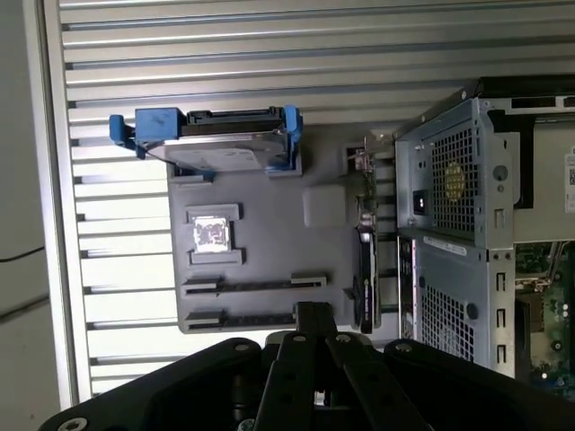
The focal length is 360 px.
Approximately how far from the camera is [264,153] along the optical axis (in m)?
0.28

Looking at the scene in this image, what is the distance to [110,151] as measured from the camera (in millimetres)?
371

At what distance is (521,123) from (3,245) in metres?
1.45

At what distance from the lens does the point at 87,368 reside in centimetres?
38.0

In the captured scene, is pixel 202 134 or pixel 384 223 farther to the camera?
pixel 384 223

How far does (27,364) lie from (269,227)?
4.163ft

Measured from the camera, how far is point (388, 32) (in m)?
0.37

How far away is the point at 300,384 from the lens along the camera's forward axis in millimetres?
88

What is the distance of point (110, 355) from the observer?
1.252 ft

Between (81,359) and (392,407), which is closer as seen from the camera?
(392,407)

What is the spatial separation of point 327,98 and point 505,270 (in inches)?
9.48

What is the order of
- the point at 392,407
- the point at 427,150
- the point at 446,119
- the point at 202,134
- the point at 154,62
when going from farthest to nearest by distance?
the point at 154,62 → the point at 427,150 → the point at 446,119 → the point at 202,134 → the point at 392,407

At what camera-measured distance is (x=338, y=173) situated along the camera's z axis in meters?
0.37

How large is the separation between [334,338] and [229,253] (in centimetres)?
25.2

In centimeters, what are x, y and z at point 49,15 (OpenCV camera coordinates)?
(-24.7, -21.1, 36.4)

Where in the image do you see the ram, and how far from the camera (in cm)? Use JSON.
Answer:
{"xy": [256, 285], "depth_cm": 37.0}

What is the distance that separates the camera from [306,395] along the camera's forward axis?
0.271 ft

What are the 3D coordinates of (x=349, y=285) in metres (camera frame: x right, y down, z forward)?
(0.064, 0.070, 0.373)
